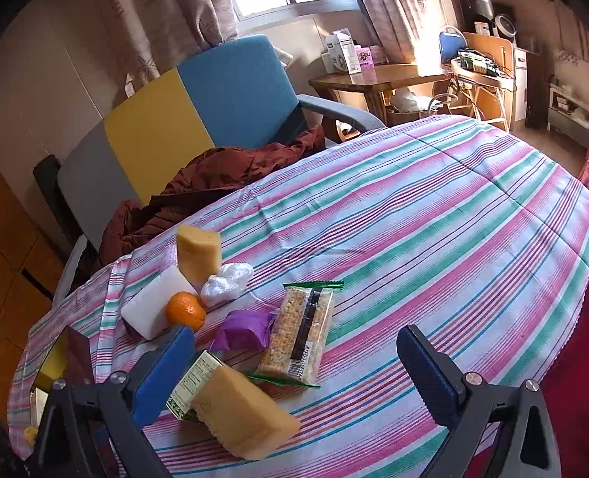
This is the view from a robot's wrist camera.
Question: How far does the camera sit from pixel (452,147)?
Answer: The camera is 360 mm from pixel (452,147).

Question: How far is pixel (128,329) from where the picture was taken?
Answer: It's about 266 mm away.

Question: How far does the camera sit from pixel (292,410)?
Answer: Approximately 170 mm.

